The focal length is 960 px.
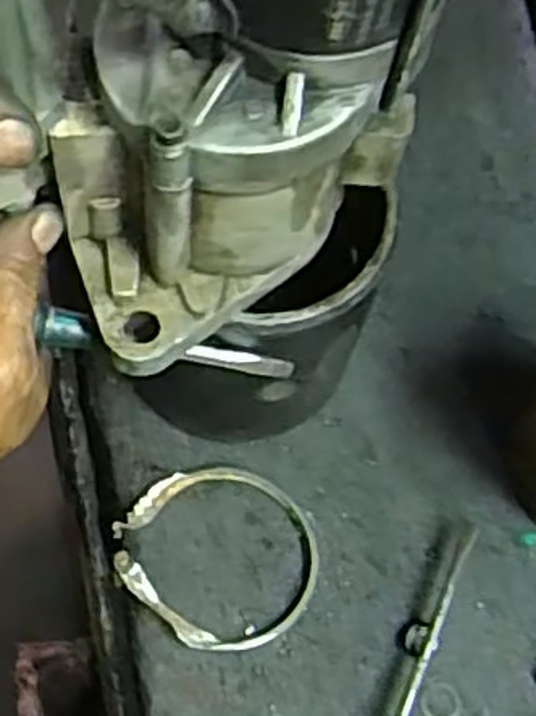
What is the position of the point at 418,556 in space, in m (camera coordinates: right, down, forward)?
(0.070, 0.093, 0.447)

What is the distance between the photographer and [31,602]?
114.1cm

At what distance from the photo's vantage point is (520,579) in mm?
445

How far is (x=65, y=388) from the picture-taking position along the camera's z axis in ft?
1.611

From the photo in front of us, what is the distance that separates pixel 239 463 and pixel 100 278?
0.444ft

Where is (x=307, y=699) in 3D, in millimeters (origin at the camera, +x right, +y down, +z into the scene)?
(19, 152, 415)

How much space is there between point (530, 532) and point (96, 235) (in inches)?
9.53

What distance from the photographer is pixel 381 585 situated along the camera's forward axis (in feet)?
1.445

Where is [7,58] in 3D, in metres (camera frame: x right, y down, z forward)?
(-0.074, -0.083, 0.284)

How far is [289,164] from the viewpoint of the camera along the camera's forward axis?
31.2 cm

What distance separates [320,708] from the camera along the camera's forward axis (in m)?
0.414

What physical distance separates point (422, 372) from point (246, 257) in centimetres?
16.8

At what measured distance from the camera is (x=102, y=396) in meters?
0.470

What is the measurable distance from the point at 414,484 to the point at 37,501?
80.8 cm

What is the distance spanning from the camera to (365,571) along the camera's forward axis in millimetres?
444

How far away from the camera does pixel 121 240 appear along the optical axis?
362 millimetres
